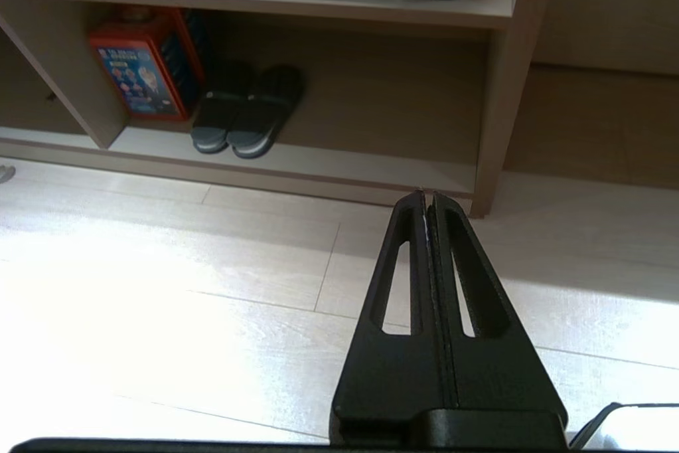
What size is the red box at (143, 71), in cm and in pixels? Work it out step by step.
Real span ≈ 15.9 cm
Edges: (114, 84), (185, 54)
Span in the image = √((185 − 114)² + (84 − 54)²) = 77 px
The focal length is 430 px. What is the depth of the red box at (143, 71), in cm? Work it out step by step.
Distance = focal length × real span ÷ span in the image = 430 × 15.9 ÷ 77 = 88.8 cm
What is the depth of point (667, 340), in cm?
73.2
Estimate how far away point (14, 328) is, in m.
0.776
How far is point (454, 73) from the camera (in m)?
1.034
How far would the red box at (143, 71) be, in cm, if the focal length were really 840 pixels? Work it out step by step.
Distance = focal length × real span ÷ span in the image = 840 × 15.9 ÷ 77 = 173.5 cm
